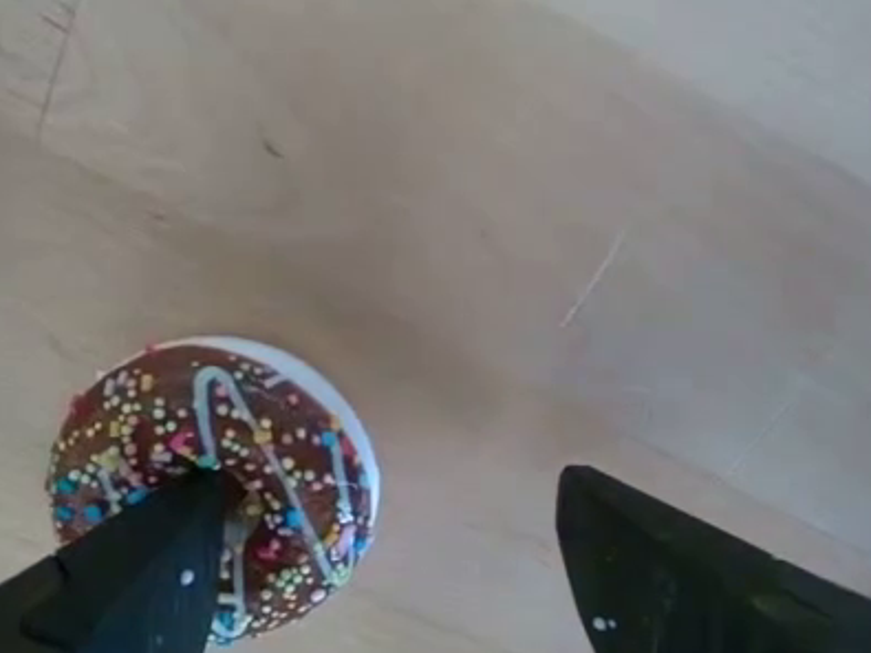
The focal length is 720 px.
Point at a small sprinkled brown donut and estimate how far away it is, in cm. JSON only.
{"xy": [214, 404], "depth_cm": 9.2}
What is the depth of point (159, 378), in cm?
9.4
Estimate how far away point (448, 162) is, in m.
0.10
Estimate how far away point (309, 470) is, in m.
0.10
